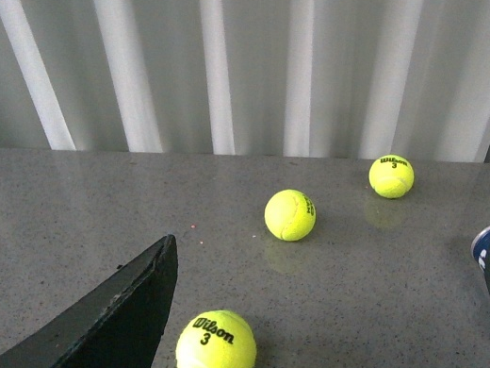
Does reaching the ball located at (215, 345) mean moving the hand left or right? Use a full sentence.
To grasp the ball located at (215, 345), the jaws have to slide left.
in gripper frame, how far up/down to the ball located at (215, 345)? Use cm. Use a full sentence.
The TCP, moving up or down in gripper coordinates to center on the ball located at (215, 345), needs to go 20.8cm down.
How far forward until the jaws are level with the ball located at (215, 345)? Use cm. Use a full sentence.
The ball located at (215, 345) lies ahead of the gripper tips, along the gripper axis, by 11.9cm.
